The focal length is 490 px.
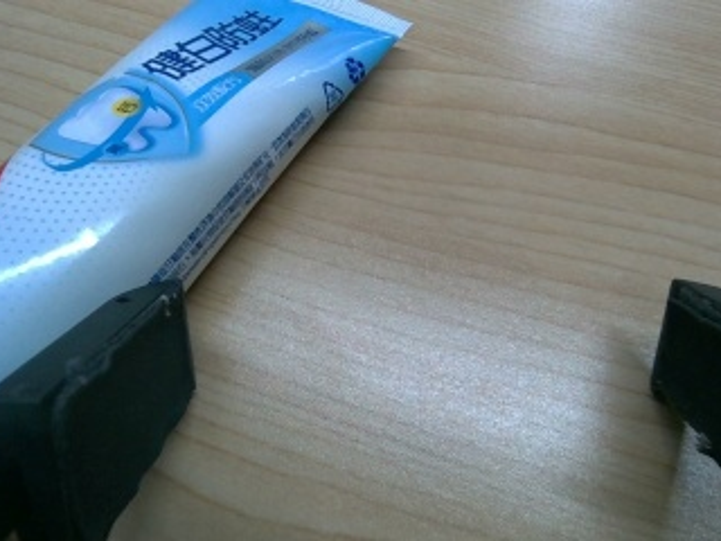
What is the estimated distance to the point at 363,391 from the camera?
9.9 centimetres

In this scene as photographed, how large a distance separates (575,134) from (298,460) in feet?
0.343

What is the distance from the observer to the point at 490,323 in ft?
0.343

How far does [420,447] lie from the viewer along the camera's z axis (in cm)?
9.4

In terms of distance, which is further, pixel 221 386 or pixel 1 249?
pixel 221 386

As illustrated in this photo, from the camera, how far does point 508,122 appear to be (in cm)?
12.9

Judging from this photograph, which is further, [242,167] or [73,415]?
[242,167]

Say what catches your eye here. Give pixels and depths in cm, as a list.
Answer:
- tube (127,170): 9.2 cm

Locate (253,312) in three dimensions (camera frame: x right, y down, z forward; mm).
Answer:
(-23, 9, 108)

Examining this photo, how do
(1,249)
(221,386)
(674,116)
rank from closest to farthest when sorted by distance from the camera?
(1,249) → (221,386) → (674,116)

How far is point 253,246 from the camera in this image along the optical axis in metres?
0.115

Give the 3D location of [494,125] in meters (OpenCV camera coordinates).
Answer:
(0.036, -0.039, 0.129)

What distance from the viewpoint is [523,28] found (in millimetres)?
145

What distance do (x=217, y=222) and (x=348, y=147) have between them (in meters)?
0.043

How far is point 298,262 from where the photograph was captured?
0.371 ft

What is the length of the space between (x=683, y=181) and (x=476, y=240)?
0.056 meters

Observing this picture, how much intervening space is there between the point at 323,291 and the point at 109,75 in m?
0.066

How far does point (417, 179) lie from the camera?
0.400 feet
